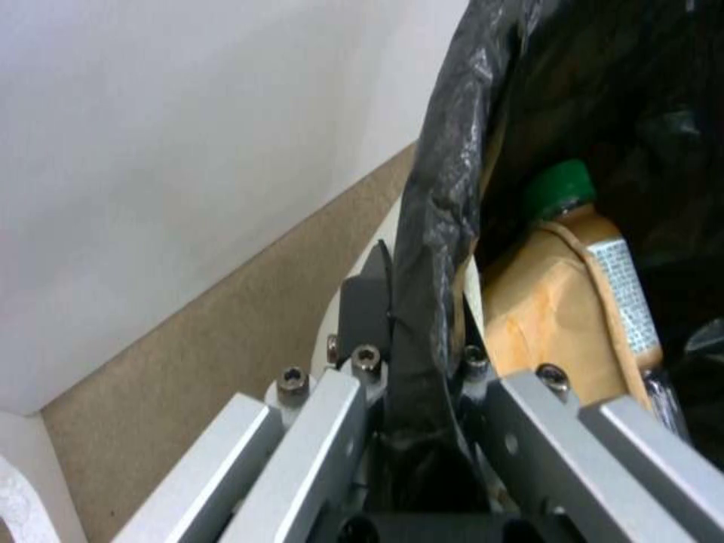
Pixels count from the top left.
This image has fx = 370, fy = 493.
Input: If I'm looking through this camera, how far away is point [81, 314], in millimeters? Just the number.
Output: 359
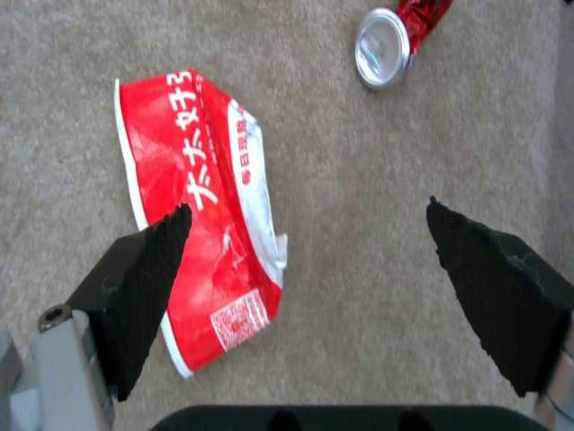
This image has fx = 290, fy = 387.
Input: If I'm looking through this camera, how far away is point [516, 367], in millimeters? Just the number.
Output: 82
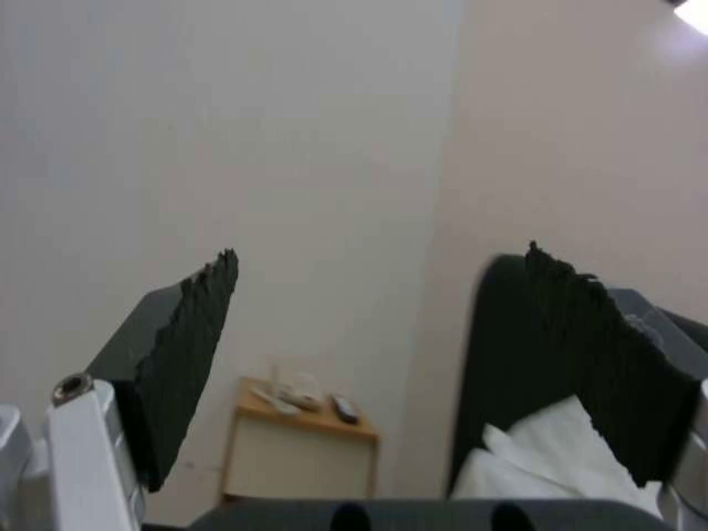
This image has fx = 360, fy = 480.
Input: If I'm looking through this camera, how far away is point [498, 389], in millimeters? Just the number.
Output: 723
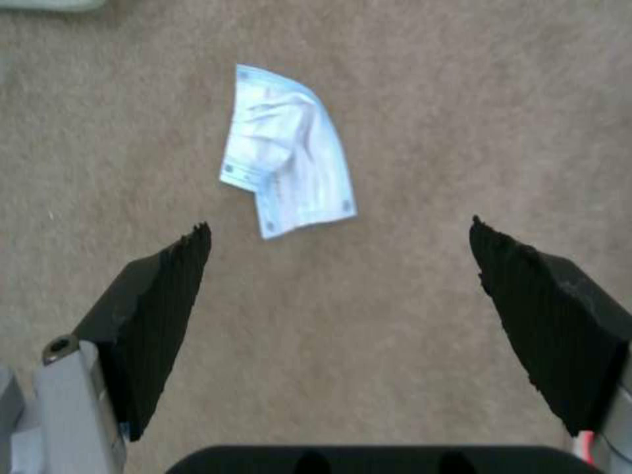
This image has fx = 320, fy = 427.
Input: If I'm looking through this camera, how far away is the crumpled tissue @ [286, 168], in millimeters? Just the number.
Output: 293
